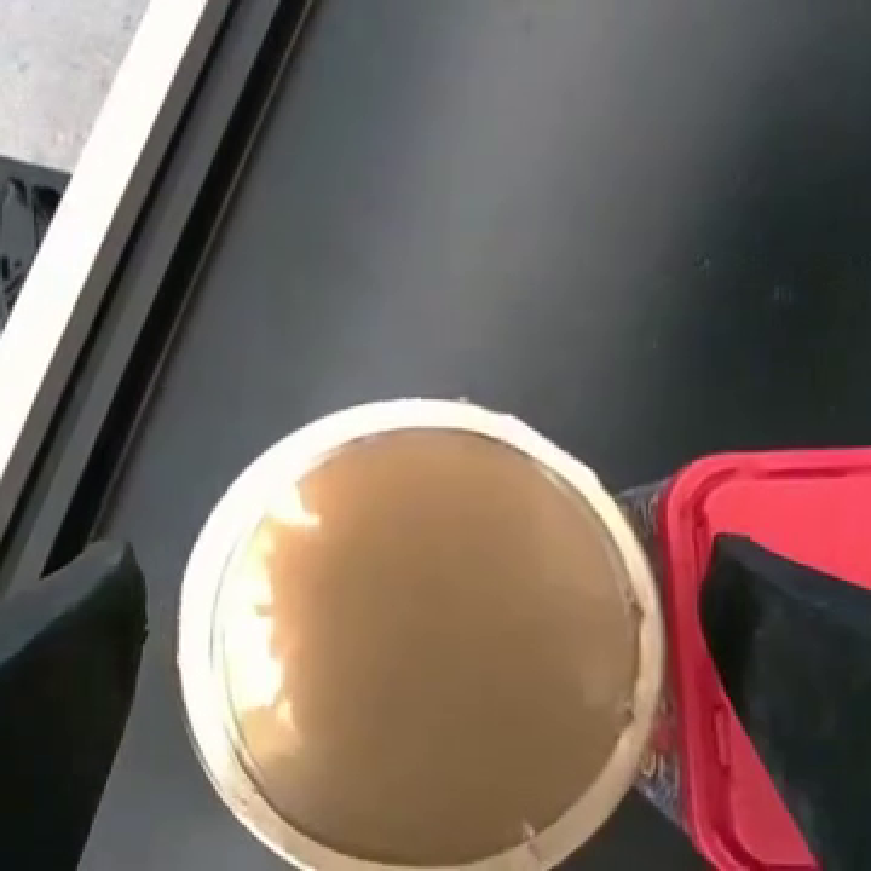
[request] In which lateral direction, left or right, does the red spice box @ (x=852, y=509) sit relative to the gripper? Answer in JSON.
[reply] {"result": "right"}
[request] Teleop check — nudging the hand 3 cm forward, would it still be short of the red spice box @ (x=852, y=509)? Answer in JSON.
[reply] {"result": false}
